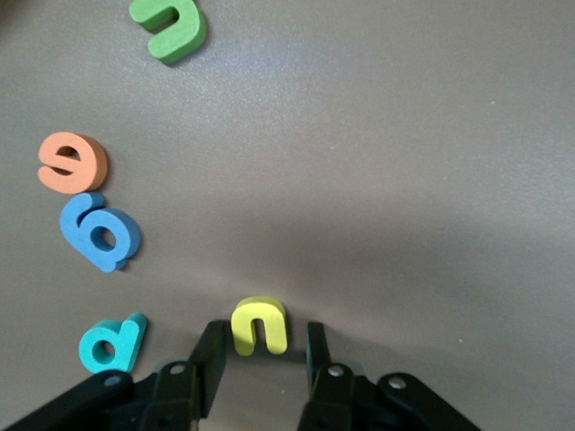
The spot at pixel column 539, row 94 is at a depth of 135 mm.
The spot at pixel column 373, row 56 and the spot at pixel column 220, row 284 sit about 115 mm from each other.
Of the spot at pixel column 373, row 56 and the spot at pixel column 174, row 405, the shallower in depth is the spot at pixel column 174, row 405.
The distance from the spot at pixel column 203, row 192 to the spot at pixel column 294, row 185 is 39 mm.
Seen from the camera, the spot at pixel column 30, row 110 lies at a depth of 148 mm.
